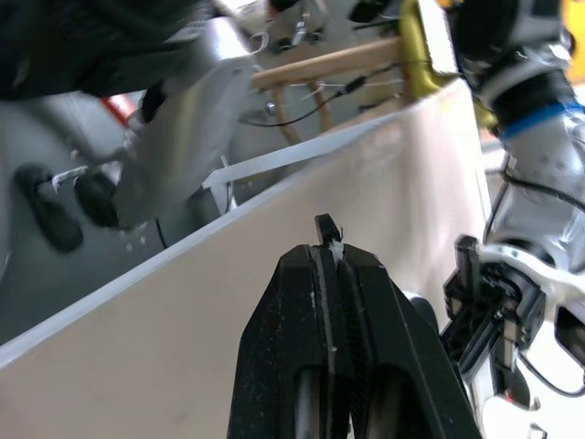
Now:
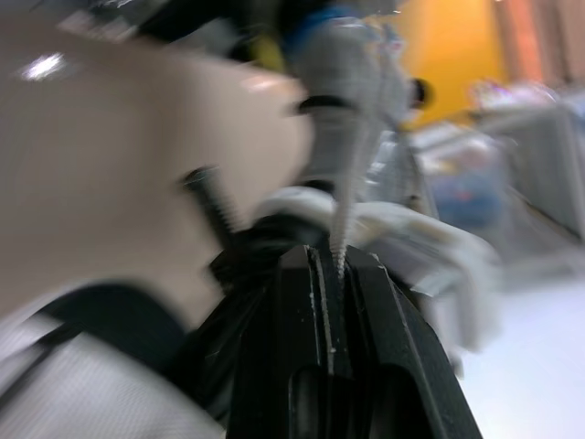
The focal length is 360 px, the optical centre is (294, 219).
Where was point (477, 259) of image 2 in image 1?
out of view
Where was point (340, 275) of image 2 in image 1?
on the gripper
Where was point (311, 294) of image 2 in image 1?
on the gripper
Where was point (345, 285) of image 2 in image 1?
on the gripper
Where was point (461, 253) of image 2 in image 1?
out of view
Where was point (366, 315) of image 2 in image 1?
on the gripper
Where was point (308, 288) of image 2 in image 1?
on the gripper
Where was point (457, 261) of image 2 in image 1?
out of view
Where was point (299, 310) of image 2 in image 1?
on the gripper
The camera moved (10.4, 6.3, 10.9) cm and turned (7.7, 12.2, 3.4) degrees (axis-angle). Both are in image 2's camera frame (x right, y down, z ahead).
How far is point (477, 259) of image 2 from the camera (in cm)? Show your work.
In image 1: out of view, so can't triangulate
Depth by eye ≈ 10.9 cm
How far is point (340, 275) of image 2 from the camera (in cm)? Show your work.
In image 1: it moves with the camera, so can't triangulate
Depth by eye ≈ 7.6 cm
